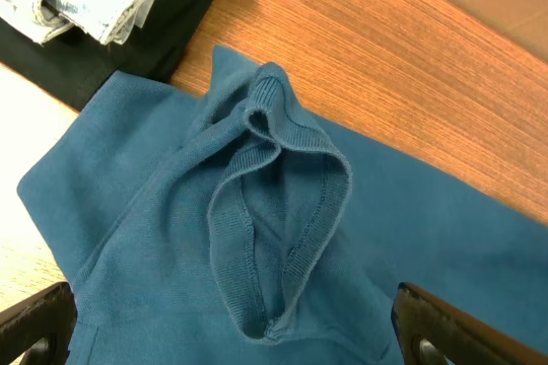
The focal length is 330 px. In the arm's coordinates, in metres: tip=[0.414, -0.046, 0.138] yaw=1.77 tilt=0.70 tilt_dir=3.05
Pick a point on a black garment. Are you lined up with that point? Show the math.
Black garment: at (68, 65)
Spot straight below the gripper: (190, 274)
Gap right in the picture ≈ -0.088 m
Gap up in the picture ≈ 0.134 m
Picture right, in the arm's axes = (cos(yaw), sin(yaw)) = (cos(1.77), sin(1.77)) = (-0.198, 0.980)
Picture up, in the arm's axes = (-sin(yaw), cos(yaw)) = (-0.980, -0.198)
Move = gap right × picture right + gap up × picture up = -0.088 × (-0.198, 0.980) + 0.134 × (-0.980, -0.198) = (-0.114, -0.113) m
Target = tip + move = (0.414, -0.046) + (-0.114, -0.113) = (0.300, -0.159) m
Length of the move = √((-0.114)² + (-0.113)²) = 0.161 m
Lined up (within 0.02 m)? 0.161 ≥ 0.02, so no
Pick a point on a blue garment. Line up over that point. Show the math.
Blue garment: at (240, 224)
Spot straight below the gripper: (190, 274)
Gap right in the picture ≈ 0.026 m
Gap up in the picture ≈ 0.031 m
Picture right, in the arm's axes = (cos(yaw), sin(yaw)) = (cos(1.77), sin(1.77)) = (-0.198, 0.980)
Picture up, in the arm's axes = (-sin(yaw), cos(yaw)) = (-0.980, -0.198)
Move = gap right × picture right + gap up × picture up = 0.026 × (-0.198, 0.980) + 0.031 × (-0.980, -0.198) = (-0.036, 0.019) m
Target = tip + move = (0.414, -0.046) + (-0.036, 0.019) = (0.378, -0.027) m
Length of the move = √((-0.036)² + 0.019²) = 0.041 m
Lined up before the move (within 0.02 m)? 0.041 ≥ 0.02, so no
